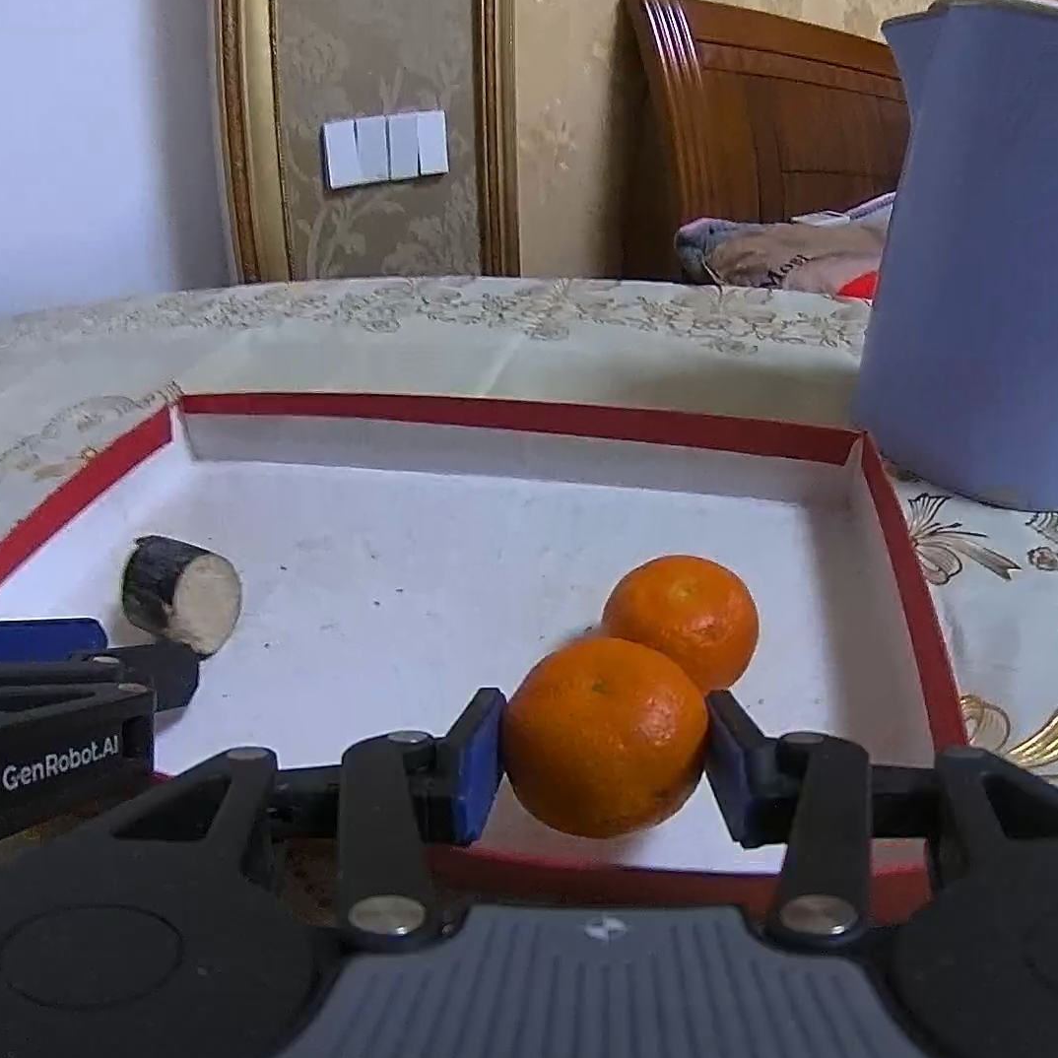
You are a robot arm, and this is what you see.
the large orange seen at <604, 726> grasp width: 4 cm
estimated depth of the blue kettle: 28 cm
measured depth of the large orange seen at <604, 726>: 12 cm
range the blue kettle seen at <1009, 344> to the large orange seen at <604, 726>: 27 cm
